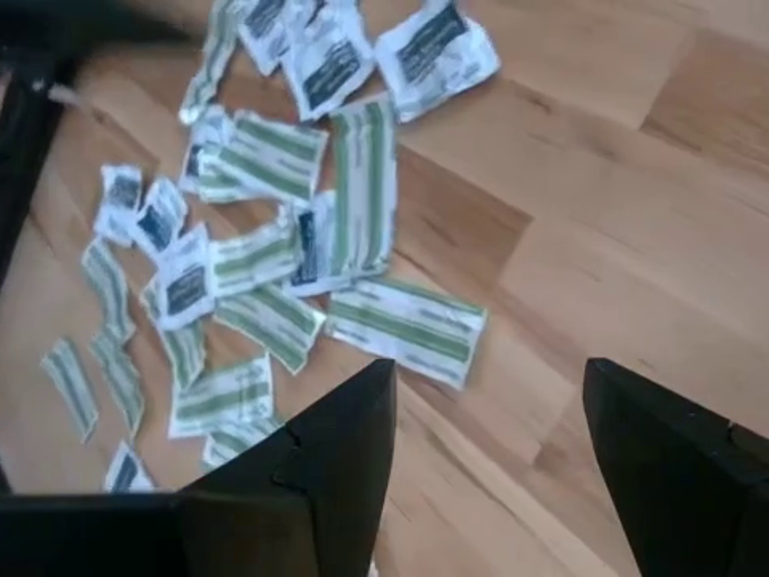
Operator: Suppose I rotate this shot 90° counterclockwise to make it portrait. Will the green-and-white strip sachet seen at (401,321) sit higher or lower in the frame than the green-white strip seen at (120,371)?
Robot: higher
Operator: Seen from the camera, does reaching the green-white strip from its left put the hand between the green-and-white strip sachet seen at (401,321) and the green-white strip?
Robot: no
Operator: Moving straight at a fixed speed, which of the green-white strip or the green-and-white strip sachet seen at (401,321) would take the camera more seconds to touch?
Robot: the green-white strip
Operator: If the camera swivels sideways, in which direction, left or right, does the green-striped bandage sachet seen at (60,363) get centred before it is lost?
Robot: left
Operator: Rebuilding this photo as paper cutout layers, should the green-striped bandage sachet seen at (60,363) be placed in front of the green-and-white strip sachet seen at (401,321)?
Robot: no
